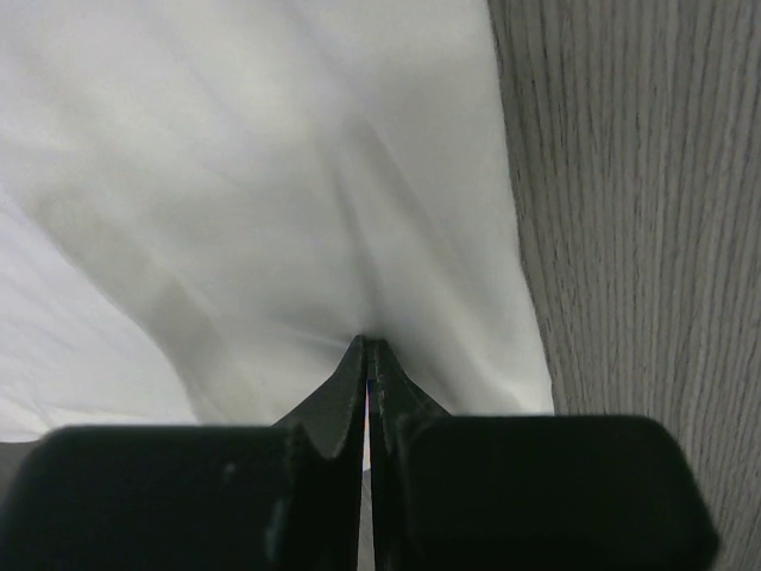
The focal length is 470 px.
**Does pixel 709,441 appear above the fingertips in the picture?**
no

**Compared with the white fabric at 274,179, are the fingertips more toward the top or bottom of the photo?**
bottom

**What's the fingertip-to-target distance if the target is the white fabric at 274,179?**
0.060 m

